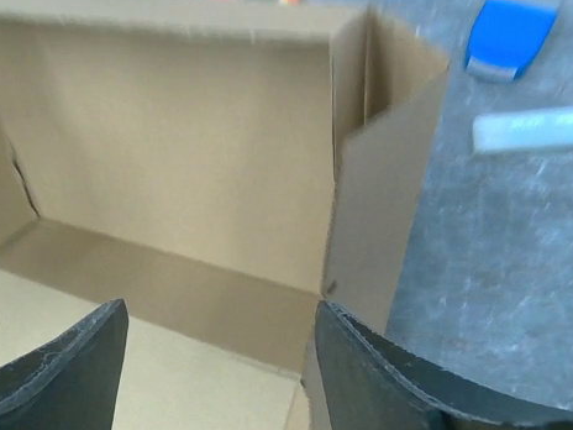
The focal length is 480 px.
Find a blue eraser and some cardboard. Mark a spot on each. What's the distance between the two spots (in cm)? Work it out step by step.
Blue eraser: pixel (513, 26), depth ~ 30.2 cm
Cardboard: pixel (152, 147), depth ~ 29.5 cm
Gap in the image plane ~ 24.0 cm
Depth gap = 30.2 - 29.5 = 0.7 cm
Straight-line distance = sqrt(gap in the image plane**2 + depth gap**2) = sqrt(24.0**2 + 0.7**2) = 24.0 cm
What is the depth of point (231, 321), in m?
0.314
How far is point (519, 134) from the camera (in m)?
0.295
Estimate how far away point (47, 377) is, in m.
0.088
